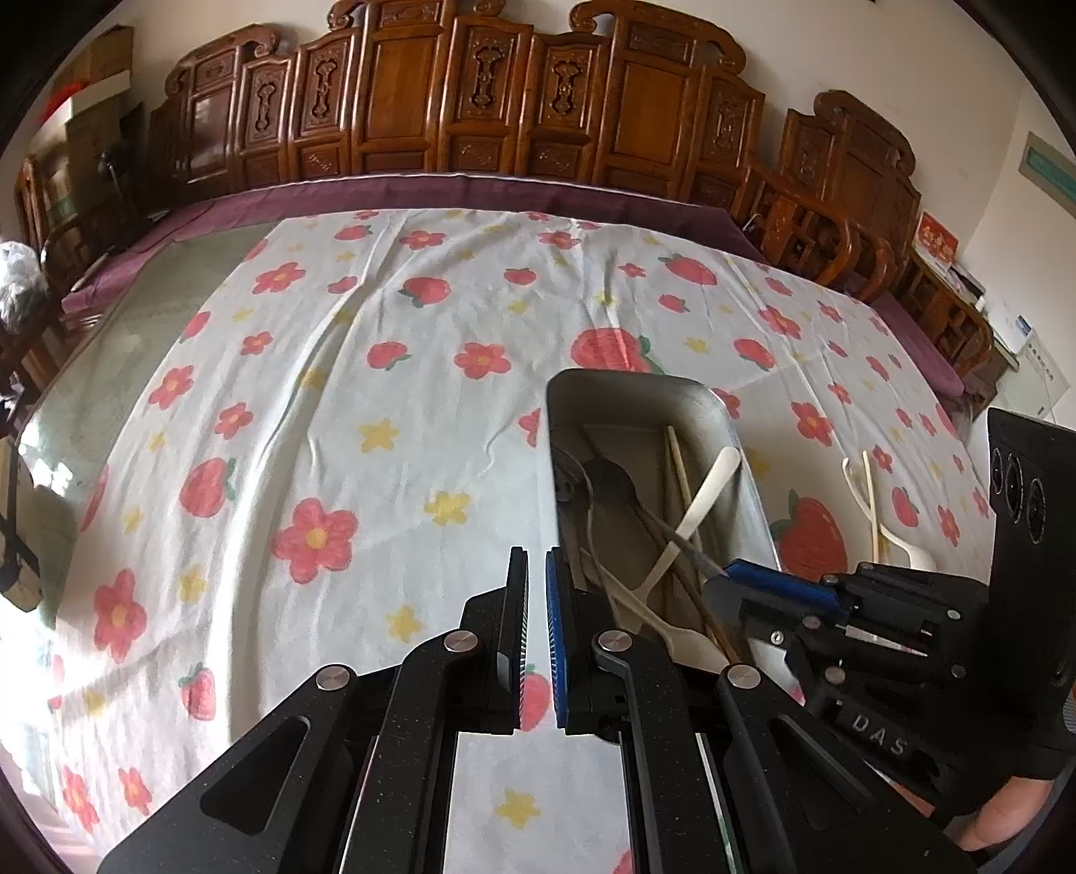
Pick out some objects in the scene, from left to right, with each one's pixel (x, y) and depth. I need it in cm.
1. floral tablecloth: [345, 447]; 26.0 cm
2. metal spoon: [612, 484]; 26.7 cm
3. metal tray: [627, 415]; 28.6 cm
4. white plastic spoon: [689, 647]; 19.3 cm
5. purple seat cushion: [711, 227]; 89.5 cm
6. white plastic spoon: [727, 462]; 23.0 cm
7. purple seat cushion: [853, 284]; 69.9 cm

